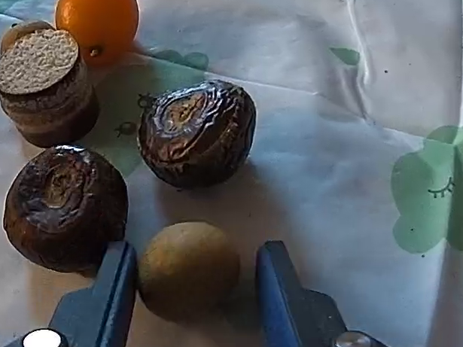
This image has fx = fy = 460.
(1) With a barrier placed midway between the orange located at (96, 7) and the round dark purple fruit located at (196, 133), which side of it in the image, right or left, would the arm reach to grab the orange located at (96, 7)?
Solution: Left
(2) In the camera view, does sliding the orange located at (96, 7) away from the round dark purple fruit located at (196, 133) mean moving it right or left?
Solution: Left
